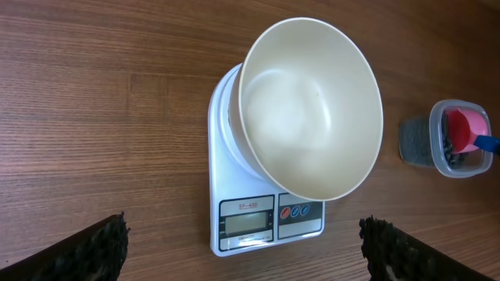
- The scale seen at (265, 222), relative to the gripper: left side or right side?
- Right, that's it.
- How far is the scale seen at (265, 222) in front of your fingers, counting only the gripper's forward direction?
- Approximately 5.8in.
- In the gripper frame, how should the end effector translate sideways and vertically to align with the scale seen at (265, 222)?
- Go 0.7in right and 5.5in down.
